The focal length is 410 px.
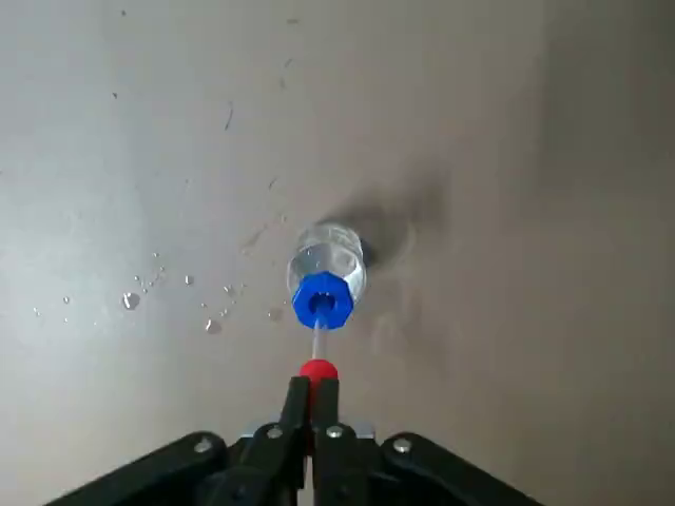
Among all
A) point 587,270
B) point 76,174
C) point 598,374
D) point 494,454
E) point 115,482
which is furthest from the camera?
point 494,454

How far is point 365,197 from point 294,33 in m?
0.13

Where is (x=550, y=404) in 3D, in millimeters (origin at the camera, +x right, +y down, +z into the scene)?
(204, 145, 392)

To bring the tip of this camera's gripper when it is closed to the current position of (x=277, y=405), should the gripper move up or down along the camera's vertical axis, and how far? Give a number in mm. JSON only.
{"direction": "down", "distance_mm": 89}

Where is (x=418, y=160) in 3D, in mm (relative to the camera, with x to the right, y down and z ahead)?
(62, -74, 319)

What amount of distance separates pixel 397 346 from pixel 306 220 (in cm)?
14.1

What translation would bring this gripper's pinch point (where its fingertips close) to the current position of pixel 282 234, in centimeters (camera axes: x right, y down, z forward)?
(-3.8, -7.1, 18.1)

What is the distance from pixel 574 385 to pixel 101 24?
497 millimetres

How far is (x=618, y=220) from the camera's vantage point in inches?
13.23

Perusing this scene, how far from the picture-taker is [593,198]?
330mm

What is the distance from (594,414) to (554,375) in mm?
65

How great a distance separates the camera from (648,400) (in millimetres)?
392

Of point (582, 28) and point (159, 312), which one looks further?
point (159, 312)

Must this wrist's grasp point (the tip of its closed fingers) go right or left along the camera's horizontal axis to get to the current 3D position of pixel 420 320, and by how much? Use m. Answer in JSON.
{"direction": "right", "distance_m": 0.081}

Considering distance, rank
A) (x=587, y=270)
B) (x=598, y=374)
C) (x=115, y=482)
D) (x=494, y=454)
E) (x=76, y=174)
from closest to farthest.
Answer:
1. (x=115, y=482)
2. (x=76, y=174)
3. (x=587, y=270)
4. (x=598, y=374)
5. (x=494, y=454)

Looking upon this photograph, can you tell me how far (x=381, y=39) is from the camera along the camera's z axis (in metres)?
0.29

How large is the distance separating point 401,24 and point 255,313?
255 millimetres

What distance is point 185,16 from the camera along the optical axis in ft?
0.94

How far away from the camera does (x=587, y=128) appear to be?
0.31 meters

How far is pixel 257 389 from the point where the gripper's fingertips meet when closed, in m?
0.25

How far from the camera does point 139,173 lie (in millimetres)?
320

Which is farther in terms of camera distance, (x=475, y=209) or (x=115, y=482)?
(x=475, y=209)

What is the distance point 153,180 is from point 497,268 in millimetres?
292

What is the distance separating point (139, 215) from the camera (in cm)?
33.0

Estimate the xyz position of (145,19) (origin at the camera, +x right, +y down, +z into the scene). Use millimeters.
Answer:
(-138, -167, 287)

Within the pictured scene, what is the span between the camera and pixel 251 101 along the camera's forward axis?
1.000 ft
